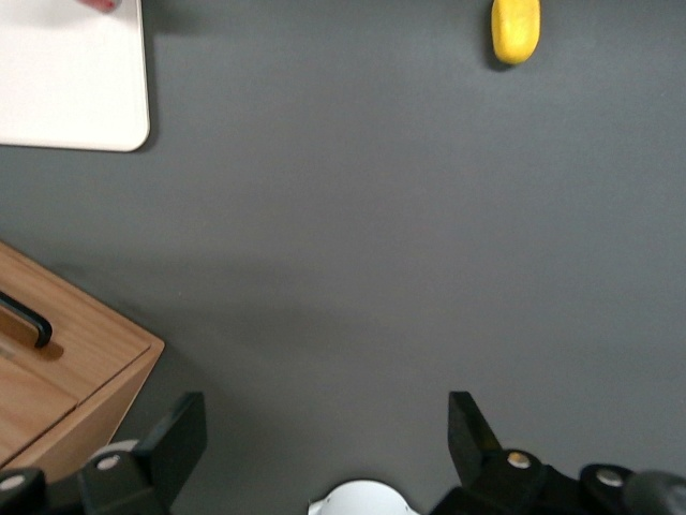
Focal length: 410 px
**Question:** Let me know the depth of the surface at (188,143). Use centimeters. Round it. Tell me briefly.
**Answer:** In camera coordinates, the surface at (188,143) has a depth of 53 cm.

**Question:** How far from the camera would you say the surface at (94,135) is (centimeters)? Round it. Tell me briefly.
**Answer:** The surface at (94,135) has a depth from the camera of 53 cm.

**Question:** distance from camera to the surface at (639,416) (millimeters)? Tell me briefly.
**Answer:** The camera sees the surface at (639,416) at a depth of 602 mm.

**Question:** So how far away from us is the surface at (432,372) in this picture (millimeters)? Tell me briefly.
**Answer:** Measured from the camera, the surface at (432,372) is 599 mm away.

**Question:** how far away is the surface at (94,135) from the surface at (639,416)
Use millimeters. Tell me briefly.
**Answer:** From the surface at (639,416) to the surface at (94,135) it is 856 mm.

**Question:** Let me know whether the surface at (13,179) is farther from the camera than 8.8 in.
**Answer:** Yes

